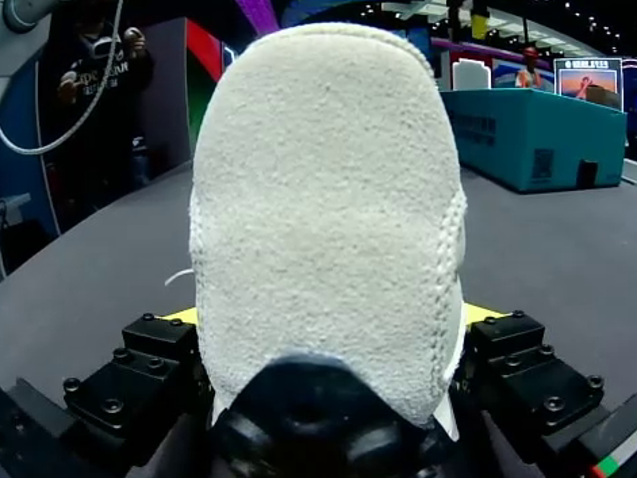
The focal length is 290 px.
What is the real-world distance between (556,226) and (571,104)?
0.20 metres

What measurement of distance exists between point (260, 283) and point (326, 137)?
0.03m

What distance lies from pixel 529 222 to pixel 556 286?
11.6 centimetres

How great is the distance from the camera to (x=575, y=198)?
0.28 metres

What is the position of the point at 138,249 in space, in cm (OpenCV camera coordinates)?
(-16.9, 1.6, 23.3)

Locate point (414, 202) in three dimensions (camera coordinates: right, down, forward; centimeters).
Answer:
(1.8, -0.6, 5.1)

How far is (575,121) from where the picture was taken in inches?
10.11

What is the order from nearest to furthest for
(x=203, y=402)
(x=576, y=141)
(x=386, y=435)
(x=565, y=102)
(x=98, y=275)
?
(x=386, y=435), (x=203, y=402), (x=98, y=275), (x=565, y=102), (x=576, y=141)

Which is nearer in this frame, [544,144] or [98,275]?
[98,275]

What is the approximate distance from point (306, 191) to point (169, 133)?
464.0 cm

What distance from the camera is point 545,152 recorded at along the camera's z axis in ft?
0.93

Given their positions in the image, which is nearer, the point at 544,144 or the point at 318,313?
the point at 318,313

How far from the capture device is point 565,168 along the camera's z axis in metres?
0.29

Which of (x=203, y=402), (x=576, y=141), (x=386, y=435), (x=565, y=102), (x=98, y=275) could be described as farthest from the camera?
(x=576, y=141)

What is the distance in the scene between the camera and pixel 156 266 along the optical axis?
0.685 feet

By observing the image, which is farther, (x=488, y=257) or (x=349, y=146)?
(x=488, y=257)

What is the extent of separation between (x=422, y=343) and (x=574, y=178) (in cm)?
45.0

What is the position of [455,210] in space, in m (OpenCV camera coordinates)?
(0.028, -0.005, 0.053)

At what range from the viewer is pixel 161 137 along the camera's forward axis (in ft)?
12.40

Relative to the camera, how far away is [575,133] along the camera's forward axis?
0.871 feet

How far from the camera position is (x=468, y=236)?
0.23 meters

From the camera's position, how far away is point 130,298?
0.17 meters

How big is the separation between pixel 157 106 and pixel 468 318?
4804mm
